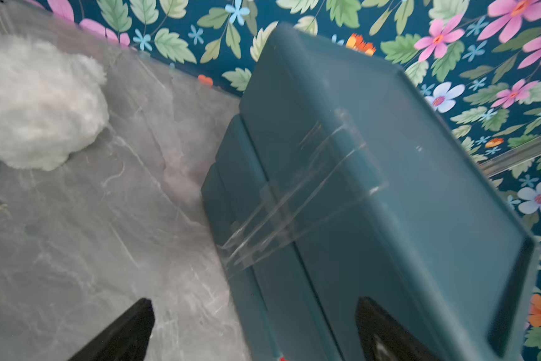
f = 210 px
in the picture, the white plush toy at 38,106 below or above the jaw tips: above
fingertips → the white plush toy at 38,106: 224mm
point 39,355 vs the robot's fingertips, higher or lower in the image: lower
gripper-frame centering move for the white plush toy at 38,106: left: 178mm; up: 69mm
